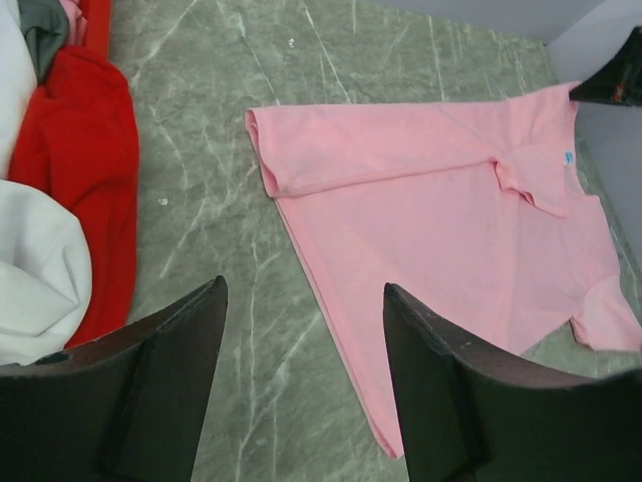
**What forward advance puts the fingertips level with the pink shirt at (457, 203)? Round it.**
About 29cm.

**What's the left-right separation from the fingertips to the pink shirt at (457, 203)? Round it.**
18cm to the right.

